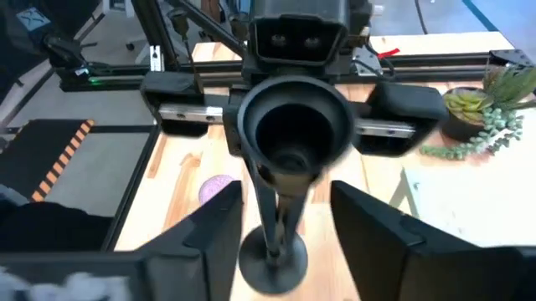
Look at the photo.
Q1. Along the gripper's pointing direction, how far is the fingertip plane from the small green potted plant at pixel (484,124)? (in centimeters) Roughly is fine.
A1. about 30 cm

Q2. What lateral offset do the fingertips have to make up to be aligned with the small green potted plant at pixel (484,124)? (in centimeters) Roughly is fine.
A2. right 32 cm

